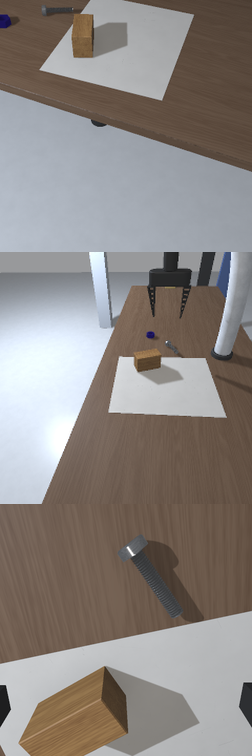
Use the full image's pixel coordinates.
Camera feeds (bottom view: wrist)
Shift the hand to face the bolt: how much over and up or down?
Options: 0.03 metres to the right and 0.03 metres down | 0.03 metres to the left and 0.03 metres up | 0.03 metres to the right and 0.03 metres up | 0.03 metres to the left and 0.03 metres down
0.03 metres to the right and 0.03 metres up

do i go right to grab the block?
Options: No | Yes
No

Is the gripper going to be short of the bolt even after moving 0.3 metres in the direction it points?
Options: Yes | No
No

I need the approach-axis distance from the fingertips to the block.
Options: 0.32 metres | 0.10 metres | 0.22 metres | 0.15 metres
0.10 metres

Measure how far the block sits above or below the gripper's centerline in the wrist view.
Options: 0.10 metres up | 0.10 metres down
0.10 metres down

